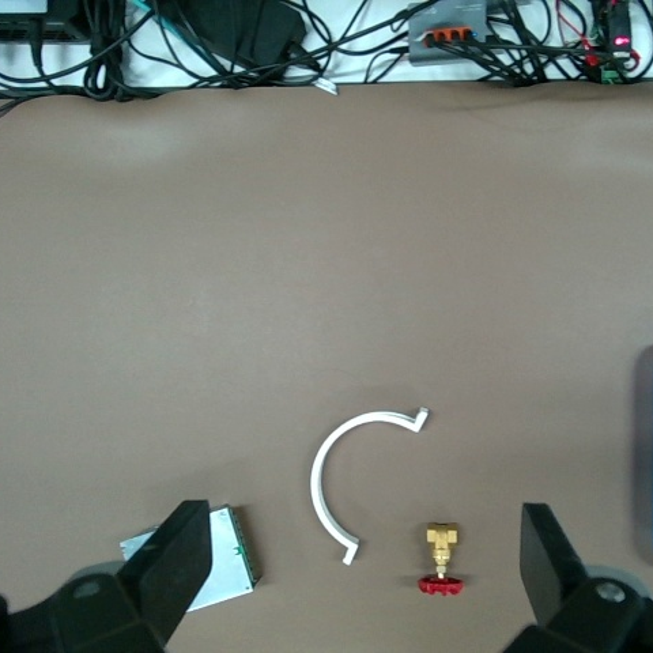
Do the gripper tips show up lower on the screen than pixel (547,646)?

No.

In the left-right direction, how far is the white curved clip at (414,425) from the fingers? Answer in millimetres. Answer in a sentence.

The TCP must translate sideways to align with the white curved clip at (414,425), by 27 mm to the right.

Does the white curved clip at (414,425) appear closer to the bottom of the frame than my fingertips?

No.

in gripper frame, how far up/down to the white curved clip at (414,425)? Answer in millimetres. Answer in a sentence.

The TCP, moving up or down in gripper coordinates to center on the white curved clip at (414,425), needs to go 83 mm down.

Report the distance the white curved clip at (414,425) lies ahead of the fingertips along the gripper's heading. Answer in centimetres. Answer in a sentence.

The remaining forward travel before the fingers are even with the white curved clip at (414,425) is 43.7 cm.

